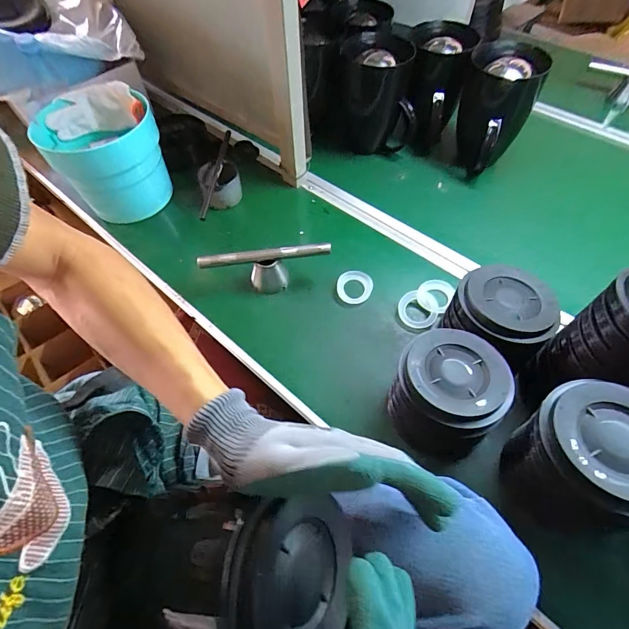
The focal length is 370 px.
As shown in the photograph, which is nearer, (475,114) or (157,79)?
(475,114)

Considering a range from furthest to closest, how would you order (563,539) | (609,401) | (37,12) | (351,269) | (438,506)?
(37,12) > (351,269) > (563,539) > (609,401) > (438,506)

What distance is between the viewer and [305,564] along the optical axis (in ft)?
0.866

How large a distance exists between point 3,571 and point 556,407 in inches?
17.22

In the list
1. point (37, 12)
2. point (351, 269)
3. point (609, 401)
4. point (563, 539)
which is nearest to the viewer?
point (609, 401)

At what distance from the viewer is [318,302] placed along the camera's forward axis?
0.593 m

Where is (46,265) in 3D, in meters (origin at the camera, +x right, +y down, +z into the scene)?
(-0.205, -0.038, 0.286)

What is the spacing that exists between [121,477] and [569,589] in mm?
493

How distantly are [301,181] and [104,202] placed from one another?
362 mm

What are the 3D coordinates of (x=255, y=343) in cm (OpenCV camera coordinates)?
(-8.8, 4.4, 55.3)

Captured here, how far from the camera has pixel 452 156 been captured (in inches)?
32.35

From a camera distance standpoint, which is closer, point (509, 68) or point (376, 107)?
point (509, 68)

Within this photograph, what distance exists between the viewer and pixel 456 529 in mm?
306

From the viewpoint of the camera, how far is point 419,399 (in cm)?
40.4

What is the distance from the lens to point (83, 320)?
311 mm

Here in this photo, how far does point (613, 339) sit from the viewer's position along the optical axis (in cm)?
40.1

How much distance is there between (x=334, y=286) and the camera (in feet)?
1.980

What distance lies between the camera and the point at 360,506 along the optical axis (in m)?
0.330

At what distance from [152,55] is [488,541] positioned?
1108 mm

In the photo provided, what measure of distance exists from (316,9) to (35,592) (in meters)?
0.959

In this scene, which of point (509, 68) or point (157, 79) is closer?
point (509, 68)

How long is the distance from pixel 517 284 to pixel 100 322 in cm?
47.6

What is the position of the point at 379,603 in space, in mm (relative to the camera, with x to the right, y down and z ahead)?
(35, 155, 199)
